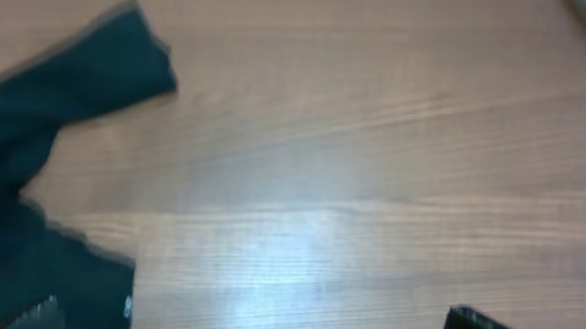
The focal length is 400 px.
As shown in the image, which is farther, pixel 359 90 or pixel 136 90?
pixel 359 90

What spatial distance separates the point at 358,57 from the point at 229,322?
0.312 metres

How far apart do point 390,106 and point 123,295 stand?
320 mm

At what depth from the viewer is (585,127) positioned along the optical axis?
1.565 ft

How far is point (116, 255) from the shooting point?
32.0 centimetres

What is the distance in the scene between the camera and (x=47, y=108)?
0.336m

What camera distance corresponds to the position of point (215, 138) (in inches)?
15.10

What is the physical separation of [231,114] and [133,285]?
0.185m

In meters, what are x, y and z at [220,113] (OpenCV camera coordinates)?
(-0.073, -0.051, 0.396)

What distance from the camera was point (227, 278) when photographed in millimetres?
331

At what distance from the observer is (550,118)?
473 millimetres

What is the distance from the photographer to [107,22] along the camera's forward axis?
0.355 m

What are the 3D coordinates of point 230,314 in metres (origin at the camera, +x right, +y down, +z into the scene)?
(-0.052, 0.124, 0.320)

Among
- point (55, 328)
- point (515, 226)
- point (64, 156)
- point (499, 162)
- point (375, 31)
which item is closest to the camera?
point (55, 328)

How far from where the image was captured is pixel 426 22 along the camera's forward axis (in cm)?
50.1

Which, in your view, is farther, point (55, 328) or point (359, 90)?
point (359, 90)

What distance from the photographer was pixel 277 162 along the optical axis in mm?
385

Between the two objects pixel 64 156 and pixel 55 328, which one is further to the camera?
pixel 64 156

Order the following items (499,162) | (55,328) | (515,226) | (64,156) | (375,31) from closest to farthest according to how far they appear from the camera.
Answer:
(55,328), (64,156), (515,226), (499,162), (375,31)

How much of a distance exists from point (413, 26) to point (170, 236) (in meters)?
0.372

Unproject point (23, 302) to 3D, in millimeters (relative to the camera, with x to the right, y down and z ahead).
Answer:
(-209, 107, 285)

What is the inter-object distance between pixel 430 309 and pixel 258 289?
0.152 meters

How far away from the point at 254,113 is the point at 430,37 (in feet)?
0.787
